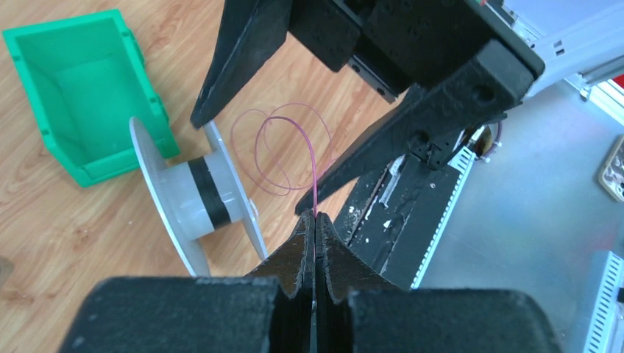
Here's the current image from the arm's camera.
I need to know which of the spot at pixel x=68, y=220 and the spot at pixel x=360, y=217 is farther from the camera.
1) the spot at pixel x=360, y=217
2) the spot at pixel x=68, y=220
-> 1) the spot at pixel x=360, y=217
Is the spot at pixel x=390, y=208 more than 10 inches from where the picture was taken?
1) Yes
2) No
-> 1) Yes
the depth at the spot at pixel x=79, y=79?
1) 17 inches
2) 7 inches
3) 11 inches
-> 1) 17 inches
